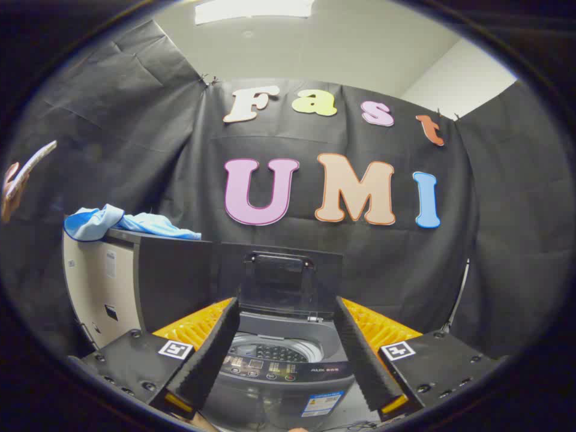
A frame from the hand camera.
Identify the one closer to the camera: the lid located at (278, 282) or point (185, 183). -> lid located at (278, 282)
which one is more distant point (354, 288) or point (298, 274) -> point (354, 288)
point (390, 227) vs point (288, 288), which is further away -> point (390, 227)
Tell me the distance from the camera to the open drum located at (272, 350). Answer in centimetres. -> 41.5
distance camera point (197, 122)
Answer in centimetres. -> 82.9
